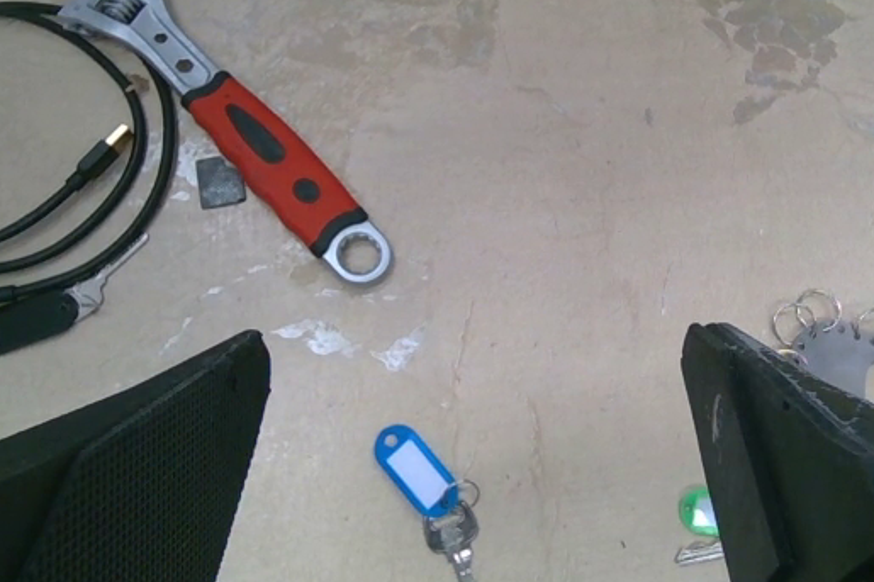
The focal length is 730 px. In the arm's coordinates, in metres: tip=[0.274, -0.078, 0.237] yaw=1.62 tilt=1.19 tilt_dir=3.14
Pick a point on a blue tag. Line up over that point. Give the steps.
Blue tag: at (408, 462)
Going straight down, the gripper lands at: (446, 419)
Gap right in the picture: about -0.018 m
Gap up in the picture: about -0.020 m
Picture right, in the arm's axes = (cos(yaw), sin(yaw)) = (cos(1.62), sin(1.62)) = (-0.049, 0.999)
Picture up, in the arm's axes = (-sin(yaw), cos(yaw)) = (-0.999, -0.049)
Move = gap right * picture right + gap up * picture up = -0.018 * (-0.049, 0.999) + (-0.020) * (-0.999, -0.049) = (0.021, -0.017) m
Goal = tip + move = (0.274, -0.078) + (0.021, -0.017) = (0.295, -0.095) m
Distance to move = sqrt(0.021^2 + (-0.017)^2) = 0.027 m
Lined up to begin with (within 0.02 m)? 0.027 >= 0.02, so no
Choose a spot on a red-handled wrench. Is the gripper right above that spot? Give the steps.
Red-handled wrench: at (112, 9)
Going straight down, the gripper lands at: (446, 419)
Gap right in the picture: about -0.182 m
Gap up in the picture: about 0.202 m
Picture right, in the arm's axes = (cos(yaw), sin(yaw)) = (cos(1.62), sin(1.62)) = (-0.049, 0.999)
Picture up, in the arm's axes = (-sin(yaw), cos(yaw)) = (-0.999, -0.049)
Move = gap right * picture right + gap up * picture up = -0.182 * (-0.049, 0.999) + 0.202 * (-0.999, -0.049) = (-0.193, -0.192) m
Goal = tip + move = (0.274, -0.078) + (-0.193, -0.192) = (0.081, -0.270) m
Distance to move = sqrt((-0.193)^2 + (-0.192)^2) = 0.272 m
Lined up (within 0.02 m)? 0.272 >= 0.02, so no
